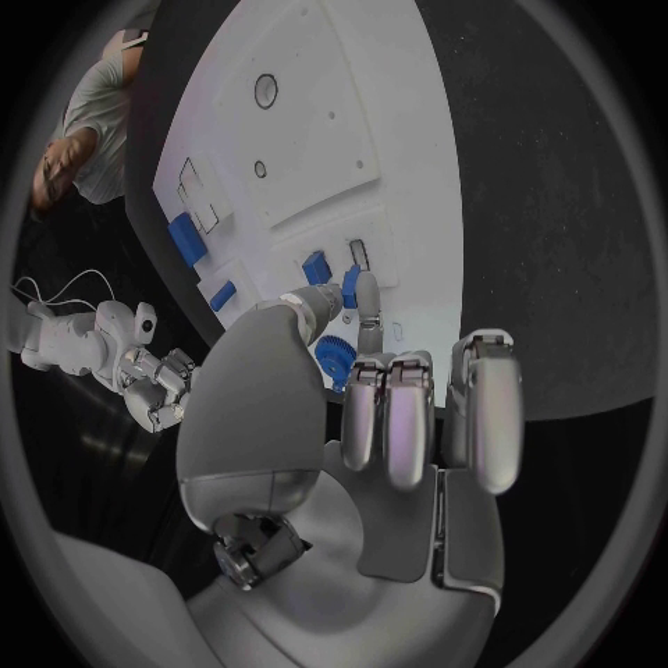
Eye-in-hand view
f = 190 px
**Question:** Tell me the distance from the camera to point (476, 294). Tell me briefly.
**Answer:** It's about 12.6 cm away.

**Question:** How much distance separates the camera from point (297, 255)? Tell me briefly.
**Answer:** About 16.2 cm.

**Question:** What depth would a depth sensor at the camera report for point (350, 178)? Tell me briefly.
**Answer:** Point (350, 178) sits about 10.7 cm away.

**Question:** From the camera, how far is point (354, 205)? Tell me briefly.
**Answer:** 12.3 cm or so.

**Question:** If I'm looking through this camera, how far away is point (465, 262)? Tell me briefly.
**Answer:** About 11.7 cm.

**Question:** what depth is point (274, 266) at
Tell me briefly.
**Answer:** Approximately 18.3 cm.

**Question:** Based on this photo, what's the distance between point (274, 266) and point (354, 205)? Tell me briefly.
**Answer:** About 9.8 cm apart.

**Question:** Point (391, 309) — depth? Tell me briefly.
**Answer:** It's roughly 16.4 cm from the lens.

